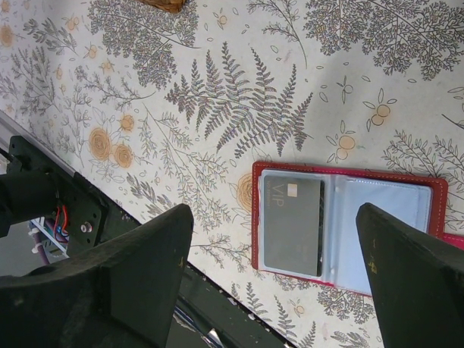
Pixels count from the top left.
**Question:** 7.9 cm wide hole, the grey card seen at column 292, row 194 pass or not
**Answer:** yes

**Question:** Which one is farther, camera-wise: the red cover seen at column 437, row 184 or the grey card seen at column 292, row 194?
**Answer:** That's the grey card.

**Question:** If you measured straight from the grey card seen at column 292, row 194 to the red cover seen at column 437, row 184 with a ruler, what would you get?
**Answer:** They're about 11.2 cm apart.

